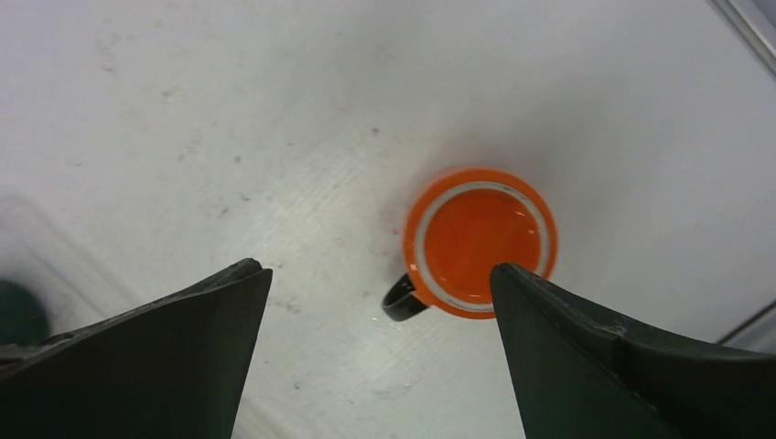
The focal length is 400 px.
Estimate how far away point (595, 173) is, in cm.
27.9
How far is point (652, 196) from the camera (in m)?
0.277
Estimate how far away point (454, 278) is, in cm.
21.1
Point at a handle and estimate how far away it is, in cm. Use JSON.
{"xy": [403, 305], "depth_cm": 24.9}
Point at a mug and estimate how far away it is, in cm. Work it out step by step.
Position in the image: (480, 223)
Endpoints: (402, 245), (556, 242)
Size in the image = √((556 - 402)² + (245 - 242)²) = 154 px
Physical size ≈ 7.9 cm
Depth = focal length · physical size / size in the image = 400 · 7.9 / 154 = 20.5 cm
